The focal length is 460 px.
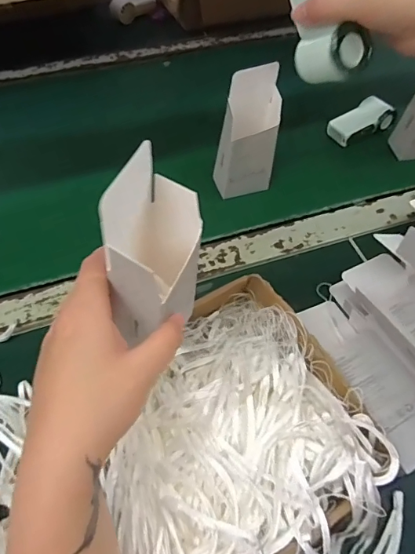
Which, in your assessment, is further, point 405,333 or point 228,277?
point 228,277

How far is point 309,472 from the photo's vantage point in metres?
0.351

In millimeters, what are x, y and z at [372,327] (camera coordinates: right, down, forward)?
(148, 44, 426)

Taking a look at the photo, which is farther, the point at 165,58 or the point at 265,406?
the point at 165,58

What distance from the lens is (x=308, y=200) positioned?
66.8 cm

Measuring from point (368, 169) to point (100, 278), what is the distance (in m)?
0.493

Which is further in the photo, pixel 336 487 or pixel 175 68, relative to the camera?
pixel 175 68

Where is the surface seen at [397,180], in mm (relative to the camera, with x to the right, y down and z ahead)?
(259, -132, 624)

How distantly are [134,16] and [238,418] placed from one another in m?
0.744

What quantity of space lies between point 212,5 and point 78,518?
0.785m

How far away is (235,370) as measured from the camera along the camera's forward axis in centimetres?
39.2

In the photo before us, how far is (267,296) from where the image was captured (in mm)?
431

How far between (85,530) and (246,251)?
13.04 inches

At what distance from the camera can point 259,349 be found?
0.407 m

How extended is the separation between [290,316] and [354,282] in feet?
0.260

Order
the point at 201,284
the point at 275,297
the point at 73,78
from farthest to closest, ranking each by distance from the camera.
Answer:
the point at 73,78 > the point at 201,284 > the point at 275,297

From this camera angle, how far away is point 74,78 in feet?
2.318

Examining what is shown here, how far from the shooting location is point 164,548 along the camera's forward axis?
0.311 m

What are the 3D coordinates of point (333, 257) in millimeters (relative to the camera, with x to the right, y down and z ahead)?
(141, -23, 521)

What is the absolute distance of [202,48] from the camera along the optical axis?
2.522ft

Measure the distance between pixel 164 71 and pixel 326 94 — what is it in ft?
0.907

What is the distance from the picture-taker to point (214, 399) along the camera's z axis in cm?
37.1

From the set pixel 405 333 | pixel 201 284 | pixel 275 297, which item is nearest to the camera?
pixel 405 333
